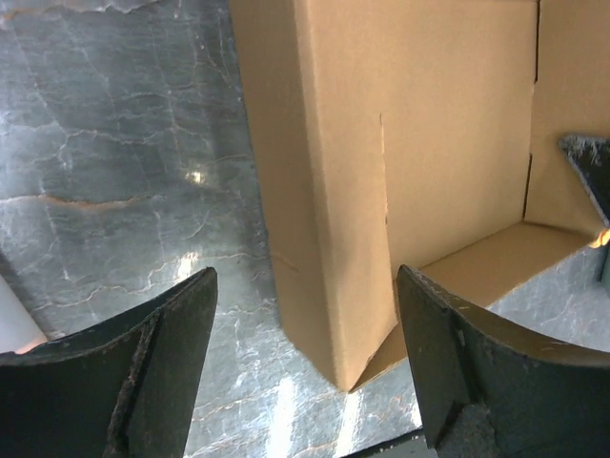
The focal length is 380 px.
(1) How far apart, point to point, are the surface at (227, 420) and the surface at (213, 287)? Tell me briefly.
Solution: I'd say 0.114 meters.
(2) How far is the surface at (22, 126) from the surface at (518, 95)? Tell me briefly.
Solution: Somewhere around 0.321 meters.
(3) how far is it the surface at (55, 181) to the surface at (72, 295)
Tell me briefly.
Solution: Around 0.048 meters, point to point.
(4) How far from the camera would you say the surface at (227, 420) is? Tell me briefly.
Solution: Its depth is about 0.217 meters.
(5) Compute the depth of the surface at (55, 181) in camera coordinates. Tell me briefly.
Solution: Roughly 0.145 meters from the viewpoint.
(6) What's the camera depth reading for the surface at (22, 126)? Tell me briefly.
Solution: Somewhere near 0.136 meters.
(7) How far off is the surface at (213, 287) from whoever took this picture? Tell me briefly.
Solution: Close to 0.147 meters.
(8) The surface at (528, 132) — depth? Tell me briefly.
Solution: That's 0.314 meters.
